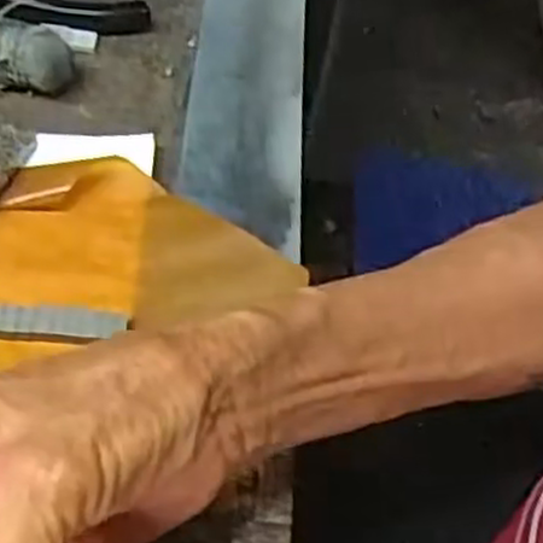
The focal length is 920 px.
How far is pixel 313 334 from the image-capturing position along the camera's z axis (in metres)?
0.26

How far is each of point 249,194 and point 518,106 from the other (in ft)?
4.36

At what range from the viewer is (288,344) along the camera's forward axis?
10.12 inches

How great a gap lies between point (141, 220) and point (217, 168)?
0.149ft

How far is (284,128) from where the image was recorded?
1.371ft

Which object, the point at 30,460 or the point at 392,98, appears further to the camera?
the point at 392,98

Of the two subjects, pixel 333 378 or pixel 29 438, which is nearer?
pixel 29 438

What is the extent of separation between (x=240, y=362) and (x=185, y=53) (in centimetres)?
25.4

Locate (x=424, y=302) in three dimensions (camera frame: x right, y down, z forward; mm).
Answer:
(47, 9, 292)

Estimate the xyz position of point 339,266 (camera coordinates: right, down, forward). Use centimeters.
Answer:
(9.8, -0.9, 137.5)

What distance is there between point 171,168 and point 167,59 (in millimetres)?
73

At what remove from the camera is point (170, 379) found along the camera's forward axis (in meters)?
0.23

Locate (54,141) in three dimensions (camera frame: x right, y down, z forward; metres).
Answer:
(-0.097, -0.058, 0.404)

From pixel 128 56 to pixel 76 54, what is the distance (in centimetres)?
2.6

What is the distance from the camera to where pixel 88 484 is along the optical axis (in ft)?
0.68

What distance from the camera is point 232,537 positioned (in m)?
0.29

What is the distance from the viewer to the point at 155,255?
0.35 metres

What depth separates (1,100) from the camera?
421 mm

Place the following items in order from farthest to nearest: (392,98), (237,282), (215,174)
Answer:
(392,98) > (215,174) > (237,282)

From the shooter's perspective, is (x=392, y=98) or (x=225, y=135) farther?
(x=392, y=98)

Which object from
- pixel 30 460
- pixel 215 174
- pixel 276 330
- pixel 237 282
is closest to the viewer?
pixel 30 460

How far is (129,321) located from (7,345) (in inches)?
1.77

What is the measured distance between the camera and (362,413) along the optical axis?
0.941 ft
